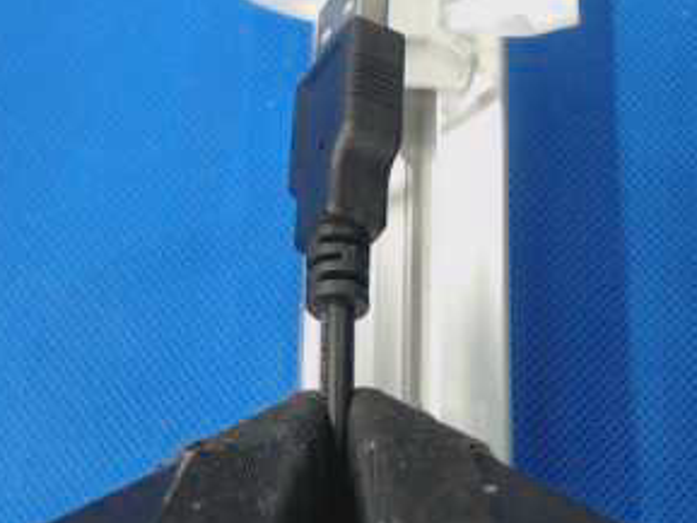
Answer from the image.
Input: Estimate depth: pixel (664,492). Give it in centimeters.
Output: About 23cm.
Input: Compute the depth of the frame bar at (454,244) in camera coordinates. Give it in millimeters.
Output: About 225mm.
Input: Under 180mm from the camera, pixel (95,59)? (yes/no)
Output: No.
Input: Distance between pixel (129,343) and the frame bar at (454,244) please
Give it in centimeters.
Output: About 5cm.
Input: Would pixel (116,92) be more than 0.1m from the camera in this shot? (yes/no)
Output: Yes.
